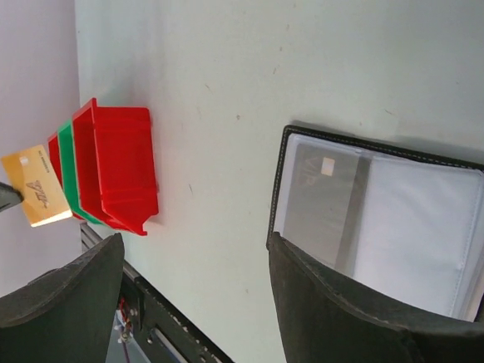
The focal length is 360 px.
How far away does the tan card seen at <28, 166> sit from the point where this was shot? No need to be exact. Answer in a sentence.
The tan card seen at <28, 166> is at a depth of 39 cm.

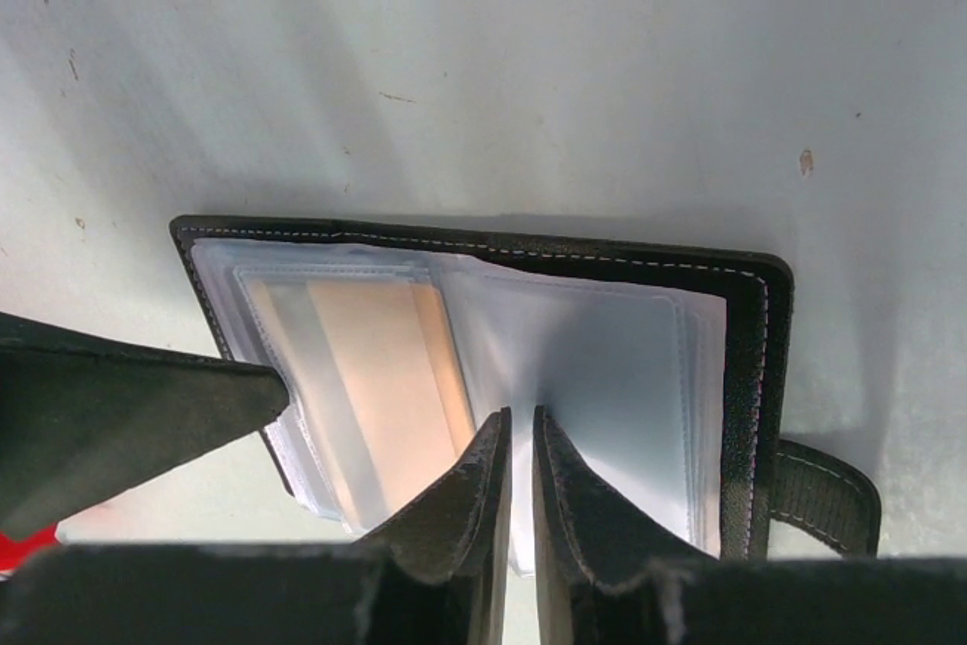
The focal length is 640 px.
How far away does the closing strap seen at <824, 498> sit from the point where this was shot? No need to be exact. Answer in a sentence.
The closing strap seen at <824, 498> is at a depth of 13 cm.

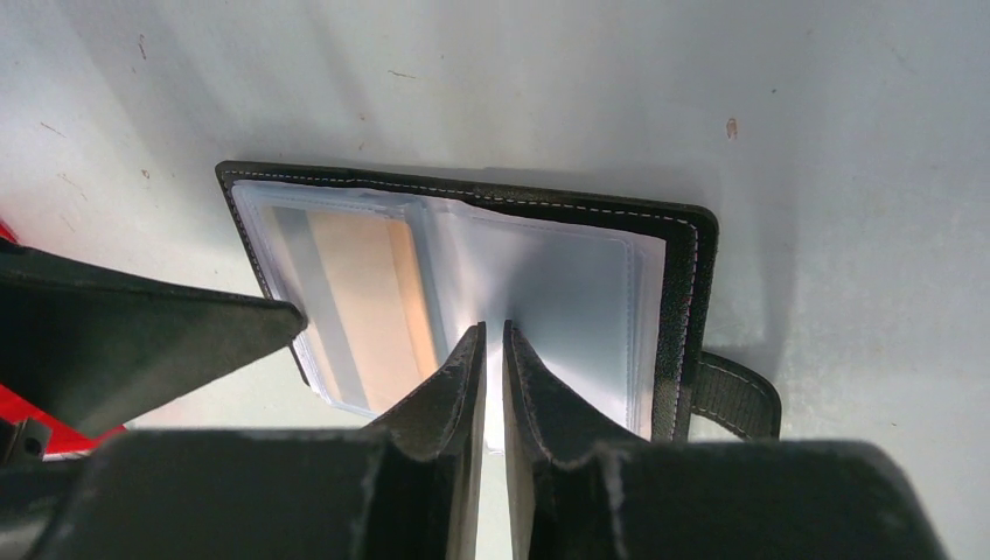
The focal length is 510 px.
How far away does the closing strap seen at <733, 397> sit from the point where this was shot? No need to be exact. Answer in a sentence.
The closing strap seen at <733, 397> is at a depth of 13 cm.

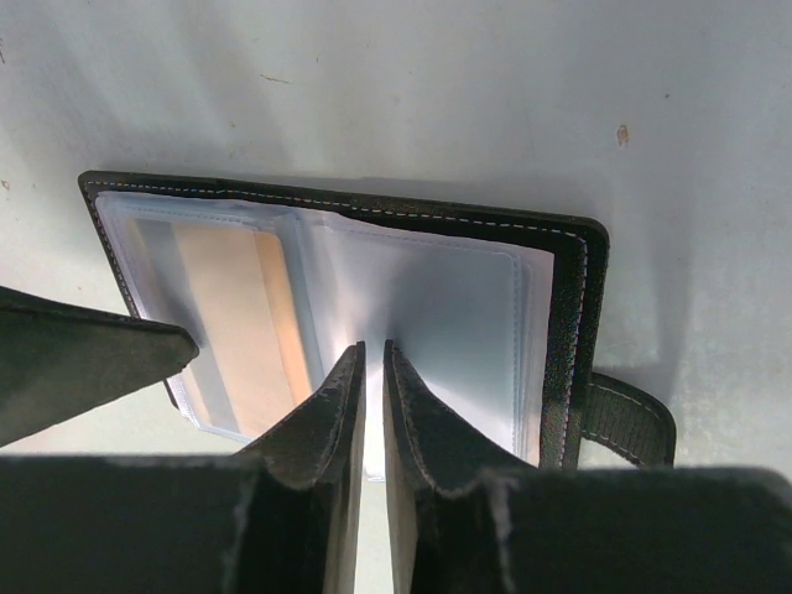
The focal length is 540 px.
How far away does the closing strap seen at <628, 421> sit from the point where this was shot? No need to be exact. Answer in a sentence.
The closing strap seen at <628, 421> is at a depth of 13 cm.

